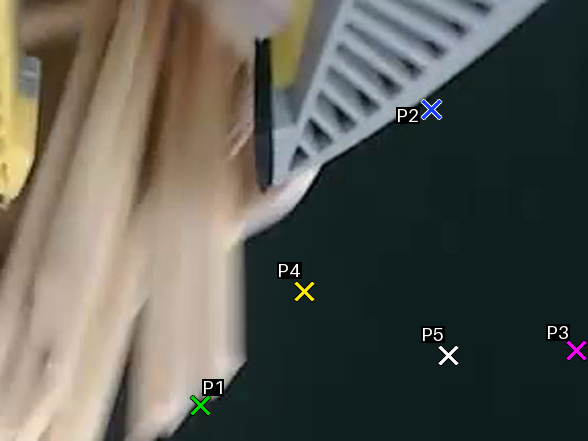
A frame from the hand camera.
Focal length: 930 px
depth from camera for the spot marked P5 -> 0.360 metres
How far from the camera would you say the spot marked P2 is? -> 0.319 metres
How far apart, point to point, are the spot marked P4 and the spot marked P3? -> 0.103 metres
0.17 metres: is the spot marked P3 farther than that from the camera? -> Yes
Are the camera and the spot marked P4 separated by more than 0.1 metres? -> Yes
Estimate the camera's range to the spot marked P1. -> 0.379 metres
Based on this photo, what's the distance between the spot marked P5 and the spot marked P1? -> 0.102 metres
